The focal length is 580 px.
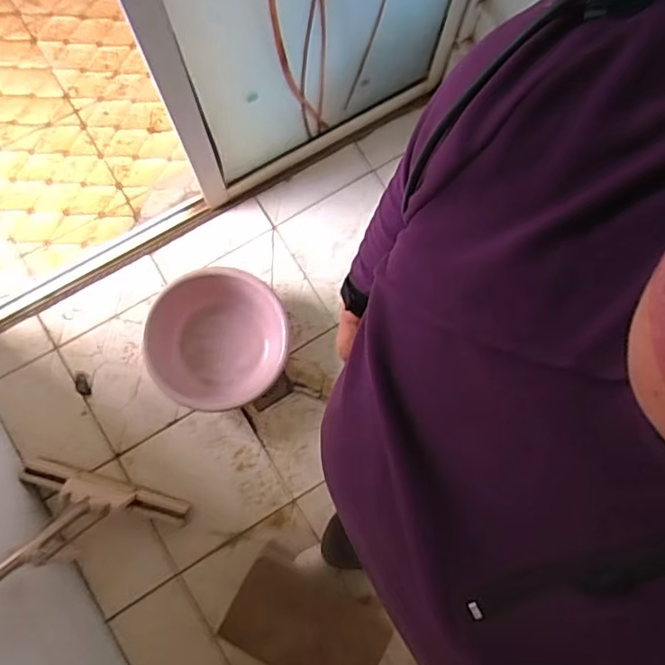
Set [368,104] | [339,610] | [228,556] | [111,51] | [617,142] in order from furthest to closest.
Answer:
[111,51] → [368,104] → [228,556] → [339,610] → [617,142]

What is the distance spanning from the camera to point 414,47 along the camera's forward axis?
4.652ft

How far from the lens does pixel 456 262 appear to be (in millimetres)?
252

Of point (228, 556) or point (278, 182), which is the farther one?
point (278, 182)

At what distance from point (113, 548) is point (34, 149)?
1.047 m

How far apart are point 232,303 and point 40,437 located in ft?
1.792

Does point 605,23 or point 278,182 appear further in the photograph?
point 278,182

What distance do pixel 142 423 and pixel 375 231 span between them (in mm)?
1047

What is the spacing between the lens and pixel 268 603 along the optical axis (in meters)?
1.096

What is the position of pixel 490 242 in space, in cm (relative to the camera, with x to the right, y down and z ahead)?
(6.5, -3.7, 23.8)

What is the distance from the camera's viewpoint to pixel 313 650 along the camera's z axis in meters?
1.088

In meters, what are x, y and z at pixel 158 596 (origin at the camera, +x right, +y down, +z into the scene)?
(-0.393, 0.596, 1.299)

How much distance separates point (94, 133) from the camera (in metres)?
1.565

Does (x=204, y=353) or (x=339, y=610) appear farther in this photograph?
(x=204, y=353)

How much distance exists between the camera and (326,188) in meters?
1.518

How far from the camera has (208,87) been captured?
3.558ft

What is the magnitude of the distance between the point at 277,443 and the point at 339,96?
84.3cm

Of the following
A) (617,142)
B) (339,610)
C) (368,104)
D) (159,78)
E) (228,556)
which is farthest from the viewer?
(368,104)

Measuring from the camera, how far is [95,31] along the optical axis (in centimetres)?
164.1

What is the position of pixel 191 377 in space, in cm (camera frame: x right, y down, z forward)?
(-33.2, 10.5, 135.7)

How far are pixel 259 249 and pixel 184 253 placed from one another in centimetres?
18.7

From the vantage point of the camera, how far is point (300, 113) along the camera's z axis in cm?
133.0

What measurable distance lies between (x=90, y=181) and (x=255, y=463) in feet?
2.811
